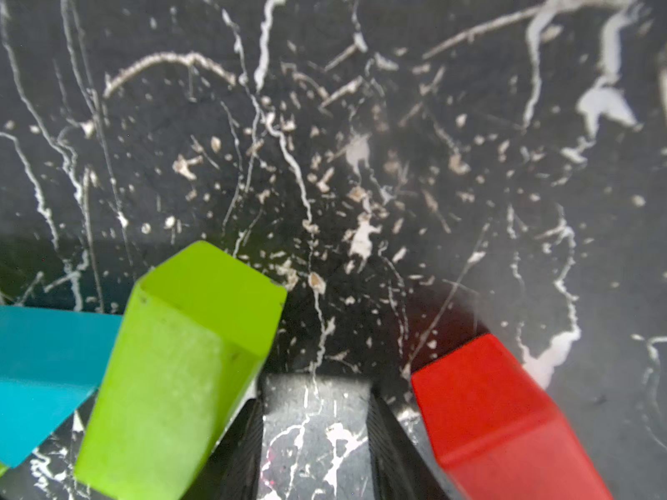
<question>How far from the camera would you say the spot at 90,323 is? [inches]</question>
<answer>The depth is 3.3 inches.</answer>
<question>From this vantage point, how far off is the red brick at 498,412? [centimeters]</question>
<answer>Roughly 6.7 centimeters.</answer>
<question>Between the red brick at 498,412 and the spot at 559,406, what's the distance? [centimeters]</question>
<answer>Close to 4.6 centimeters.</answer>
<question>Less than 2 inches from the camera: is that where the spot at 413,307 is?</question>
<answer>no</answer>
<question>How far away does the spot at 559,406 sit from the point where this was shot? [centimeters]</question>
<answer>It's about 9.5 centimeters away.</answer>
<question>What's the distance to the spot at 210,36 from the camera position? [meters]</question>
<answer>Approximately 0.066 meters.</answer>
